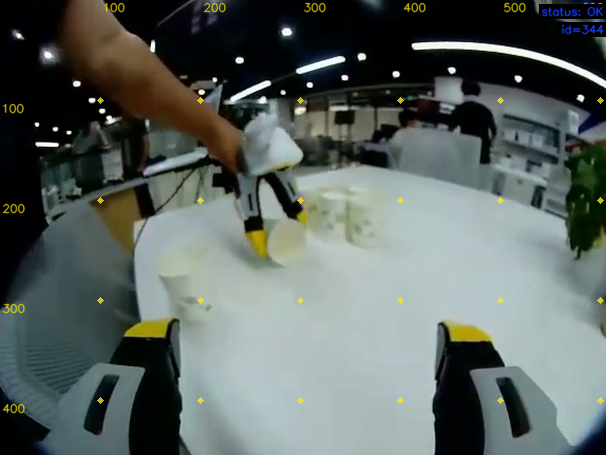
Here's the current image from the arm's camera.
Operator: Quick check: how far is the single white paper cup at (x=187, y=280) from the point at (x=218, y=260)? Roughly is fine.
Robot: 17 centimetres
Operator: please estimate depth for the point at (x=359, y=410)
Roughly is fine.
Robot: 14 centimetres
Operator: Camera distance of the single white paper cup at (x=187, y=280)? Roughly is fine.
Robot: 21 centimetres
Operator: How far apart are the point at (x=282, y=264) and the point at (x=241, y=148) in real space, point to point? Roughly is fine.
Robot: 19 centimetres
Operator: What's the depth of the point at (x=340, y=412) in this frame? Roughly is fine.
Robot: 14 centimetres
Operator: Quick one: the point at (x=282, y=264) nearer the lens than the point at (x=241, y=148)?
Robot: Nope
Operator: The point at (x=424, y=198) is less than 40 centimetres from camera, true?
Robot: Nope
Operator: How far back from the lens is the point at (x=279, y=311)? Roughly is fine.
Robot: 26 centimetres
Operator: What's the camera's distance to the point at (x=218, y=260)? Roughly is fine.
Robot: 37 centimetres
